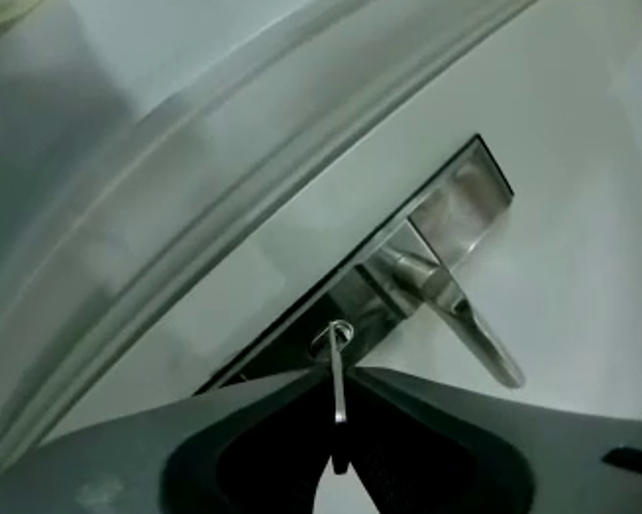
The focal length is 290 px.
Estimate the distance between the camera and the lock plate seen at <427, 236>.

around 8.3 in

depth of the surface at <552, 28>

around 8.4 in

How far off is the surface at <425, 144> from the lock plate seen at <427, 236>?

around 2.8 in

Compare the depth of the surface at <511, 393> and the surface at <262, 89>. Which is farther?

the surface at <511, 393>

